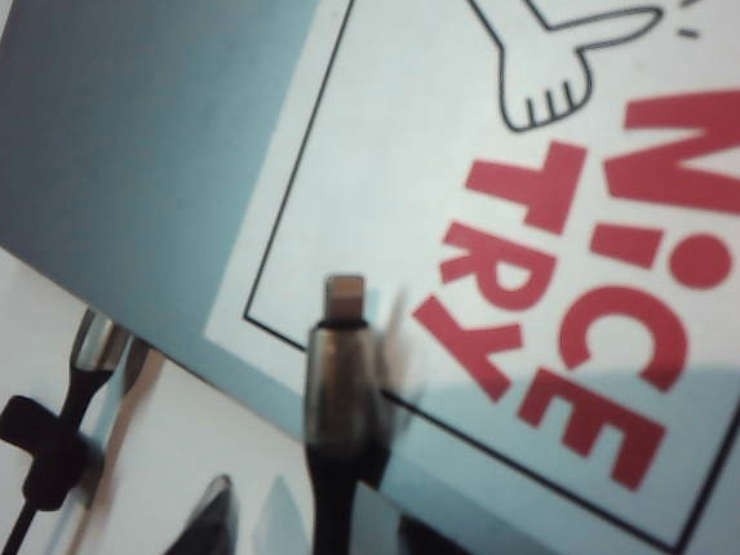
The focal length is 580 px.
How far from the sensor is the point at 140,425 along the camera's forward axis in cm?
15.4

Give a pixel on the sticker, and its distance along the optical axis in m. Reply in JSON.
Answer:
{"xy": [568, 207], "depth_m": 0.079}

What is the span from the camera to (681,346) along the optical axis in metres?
0.069

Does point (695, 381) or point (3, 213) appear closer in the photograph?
point (695, 381)

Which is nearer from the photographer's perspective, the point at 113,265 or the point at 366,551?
the point at 366,551

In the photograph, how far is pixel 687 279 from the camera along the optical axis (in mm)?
70

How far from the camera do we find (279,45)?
0.379 feet

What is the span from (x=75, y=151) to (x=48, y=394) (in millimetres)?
77

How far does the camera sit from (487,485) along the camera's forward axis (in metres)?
0.079

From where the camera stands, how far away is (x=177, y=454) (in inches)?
5.67

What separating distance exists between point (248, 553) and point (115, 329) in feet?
0.204

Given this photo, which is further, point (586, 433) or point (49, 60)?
point (49, 60)

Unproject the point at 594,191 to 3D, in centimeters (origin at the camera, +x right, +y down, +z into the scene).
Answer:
(3.0, -1.1, 7.7)

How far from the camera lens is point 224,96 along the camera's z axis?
0.402 feet

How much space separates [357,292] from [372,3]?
0.177 feet

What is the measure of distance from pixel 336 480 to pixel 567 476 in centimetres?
3.2

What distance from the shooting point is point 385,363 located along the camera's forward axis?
9.1 centimetres

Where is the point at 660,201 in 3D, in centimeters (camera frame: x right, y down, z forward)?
(3.6, -0.9, 7.3)
